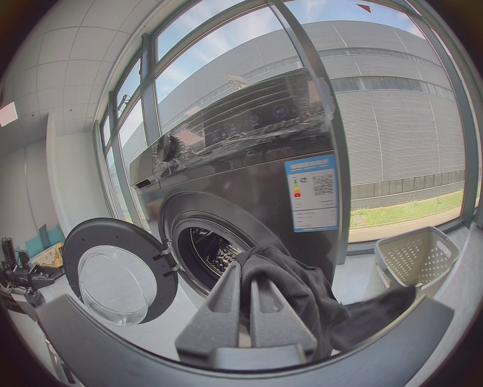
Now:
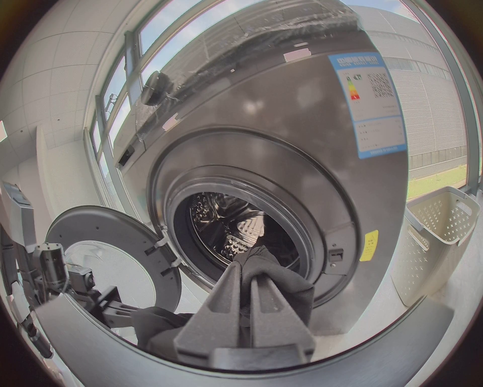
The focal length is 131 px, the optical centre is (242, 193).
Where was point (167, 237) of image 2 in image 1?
[171, 248]
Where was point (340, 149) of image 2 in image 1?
[282, 224]
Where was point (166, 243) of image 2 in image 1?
[169, 252]
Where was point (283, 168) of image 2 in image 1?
[248, 227]
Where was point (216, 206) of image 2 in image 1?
hidden
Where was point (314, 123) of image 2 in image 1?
[266, 207]
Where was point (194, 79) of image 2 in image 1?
[194, 158]
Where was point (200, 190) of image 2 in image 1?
[198, 226]
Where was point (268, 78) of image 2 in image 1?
[241, 173]
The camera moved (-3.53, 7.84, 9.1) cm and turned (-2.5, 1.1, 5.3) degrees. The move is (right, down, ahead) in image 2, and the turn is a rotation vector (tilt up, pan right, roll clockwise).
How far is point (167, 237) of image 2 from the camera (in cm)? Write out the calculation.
In image 1: (171, 248)
Lens distortion: too large to triangulate
Depth ≈ 32.1 cm
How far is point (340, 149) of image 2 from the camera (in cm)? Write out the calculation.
In image 1: (282, 224)
Lens distortion: too large to triangulate
Depth ≈ 10.8 cm
